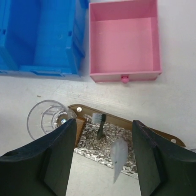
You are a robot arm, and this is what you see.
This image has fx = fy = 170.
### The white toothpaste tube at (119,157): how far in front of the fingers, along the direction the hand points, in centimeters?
0.6 centimeters in the pointing direction.

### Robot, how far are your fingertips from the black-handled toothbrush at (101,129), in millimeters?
The gap is 133 millimeters.

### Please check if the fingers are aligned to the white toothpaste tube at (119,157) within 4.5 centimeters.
no

